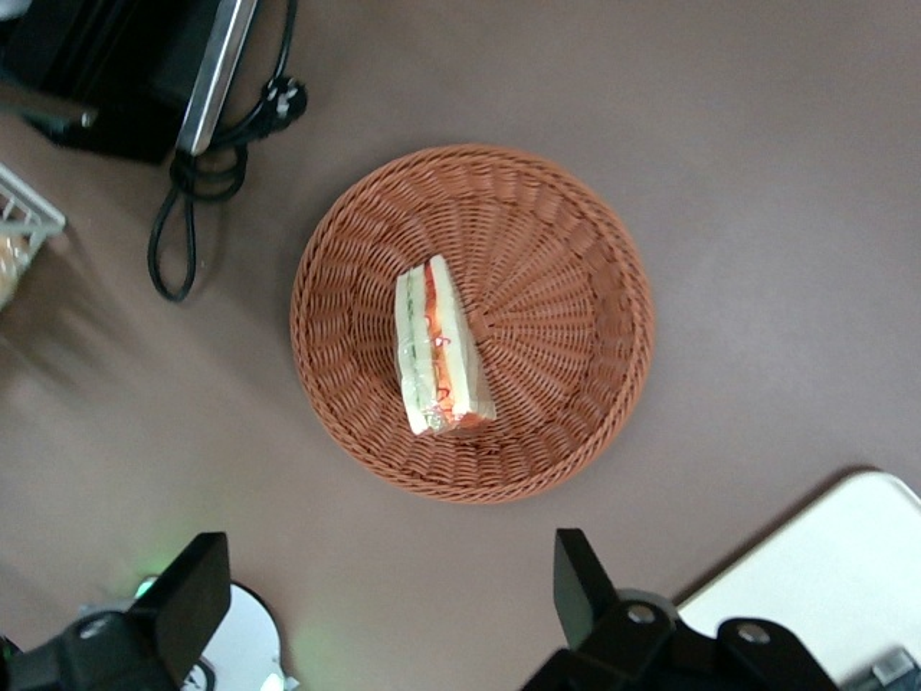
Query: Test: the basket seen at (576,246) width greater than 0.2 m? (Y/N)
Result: Y
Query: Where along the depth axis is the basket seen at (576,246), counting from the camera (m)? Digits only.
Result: 0.465
